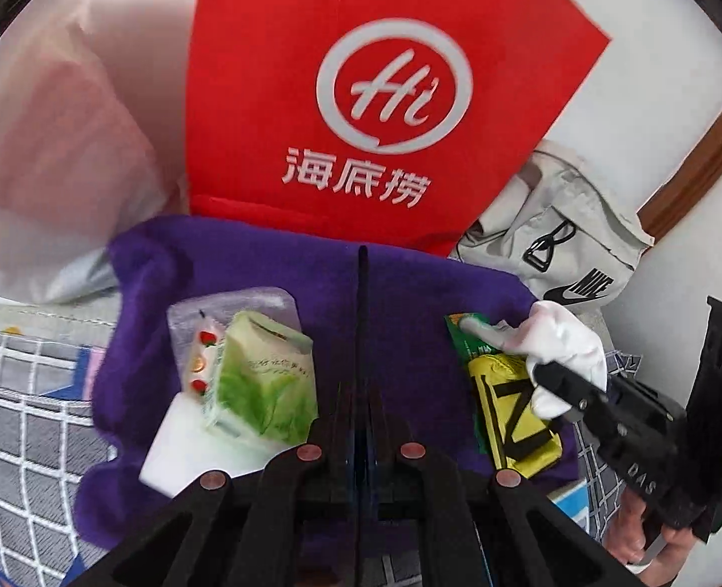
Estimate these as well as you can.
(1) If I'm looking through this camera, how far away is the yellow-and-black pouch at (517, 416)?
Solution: Approximately 0.207 m.
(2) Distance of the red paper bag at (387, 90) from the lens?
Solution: 0.141 m, roughly.
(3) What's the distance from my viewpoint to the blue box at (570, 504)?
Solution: It's about 0.148 m away.
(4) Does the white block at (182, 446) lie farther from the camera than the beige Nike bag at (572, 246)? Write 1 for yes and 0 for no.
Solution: 0
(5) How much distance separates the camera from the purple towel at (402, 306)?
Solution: That's 0.254 m.
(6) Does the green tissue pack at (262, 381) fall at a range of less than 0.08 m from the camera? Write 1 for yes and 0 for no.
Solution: 0
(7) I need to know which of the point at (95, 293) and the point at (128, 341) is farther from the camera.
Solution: The point at (95, 293).
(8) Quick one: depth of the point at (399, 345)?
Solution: It's 0.237 m away.
